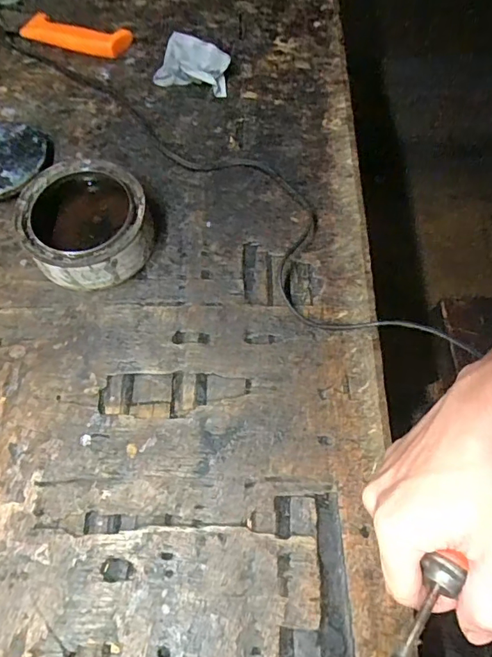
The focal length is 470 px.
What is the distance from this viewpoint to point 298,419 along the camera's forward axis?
1.174 feet

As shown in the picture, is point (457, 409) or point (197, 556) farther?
point (197, 556)

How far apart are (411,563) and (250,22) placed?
0.552 metres

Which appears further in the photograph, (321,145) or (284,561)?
(321,145)

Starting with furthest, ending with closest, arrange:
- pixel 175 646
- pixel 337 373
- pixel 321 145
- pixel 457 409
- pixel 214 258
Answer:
pixel 321 145 > pixel 214 258 > pixel 337 373 > pixel 175 646 > pixel 457 409

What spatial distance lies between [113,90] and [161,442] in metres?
0.370

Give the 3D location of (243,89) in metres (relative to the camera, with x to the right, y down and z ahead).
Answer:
(-0.002, -0.247, 0.491)

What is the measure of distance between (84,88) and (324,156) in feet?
0.858

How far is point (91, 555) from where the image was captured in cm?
32.1

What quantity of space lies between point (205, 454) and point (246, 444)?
31 millimetres

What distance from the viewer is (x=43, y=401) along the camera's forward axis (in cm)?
36.4

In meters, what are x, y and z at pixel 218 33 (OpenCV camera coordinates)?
(-0.031, -0.325, 0.524)

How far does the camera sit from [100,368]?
37.6 centimetres

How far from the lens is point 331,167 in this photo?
17.90 inches

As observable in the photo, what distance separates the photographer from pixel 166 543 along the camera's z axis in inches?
12.78

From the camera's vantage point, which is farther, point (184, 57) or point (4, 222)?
point (184, 57)

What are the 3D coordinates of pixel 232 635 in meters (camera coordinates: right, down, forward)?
(-0.008, 0.196, 0.302)

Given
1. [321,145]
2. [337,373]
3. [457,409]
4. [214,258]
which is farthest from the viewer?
[321,145]

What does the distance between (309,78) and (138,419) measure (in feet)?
1.278

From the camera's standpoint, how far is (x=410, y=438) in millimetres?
269

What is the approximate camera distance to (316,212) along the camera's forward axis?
0.432 m

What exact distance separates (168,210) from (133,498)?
9.86 inches

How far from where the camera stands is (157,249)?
417mm
